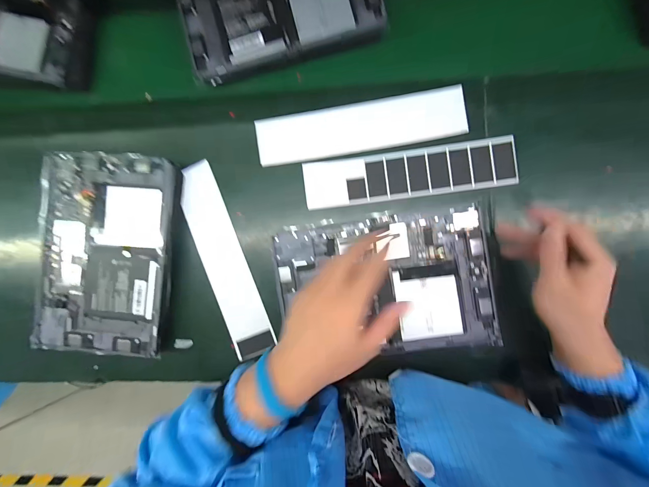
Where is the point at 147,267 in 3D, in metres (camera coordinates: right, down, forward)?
(-0.231, 0.031, 0.370)

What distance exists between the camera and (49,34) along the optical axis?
15.29 inches

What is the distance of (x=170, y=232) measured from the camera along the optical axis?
14.66 inches

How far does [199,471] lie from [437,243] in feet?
1.100

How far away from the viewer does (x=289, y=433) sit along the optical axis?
10.80 inches

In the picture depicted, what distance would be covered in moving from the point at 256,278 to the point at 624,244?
0.485 metres

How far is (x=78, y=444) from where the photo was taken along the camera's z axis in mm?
1210

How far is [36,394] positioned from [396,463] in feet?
4.935

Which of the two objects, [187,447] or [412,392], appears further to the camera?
[412,392]

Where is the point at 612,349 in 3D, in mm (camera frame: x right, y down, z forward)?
(288, 106, 284)

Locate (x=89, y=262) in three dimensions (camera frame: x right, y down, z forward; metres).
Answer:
(-0.311, 0.025, 0.376)

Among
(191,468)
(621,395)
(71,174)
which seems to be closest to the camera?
(191,468)

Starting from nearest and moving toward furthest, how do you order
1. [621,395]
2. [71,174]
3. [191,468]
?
[191,468] → [621,395] → [71,174]

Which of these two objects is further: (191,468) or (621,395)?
(621,395)

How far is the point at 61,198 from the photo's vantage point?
378 mm

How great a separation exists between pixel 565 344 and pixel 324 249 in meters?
0.271

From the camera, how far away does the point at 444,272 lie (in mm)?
345

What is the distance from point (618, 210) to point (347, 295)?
380 millimetres

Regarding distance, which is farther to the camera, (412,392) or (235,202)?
(235,202)

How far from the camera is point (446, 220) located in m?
0.343

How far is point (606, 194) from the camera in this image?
0.358 m

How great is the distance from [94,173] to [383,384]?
457 millimetres

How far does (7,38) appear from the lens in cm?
39.1
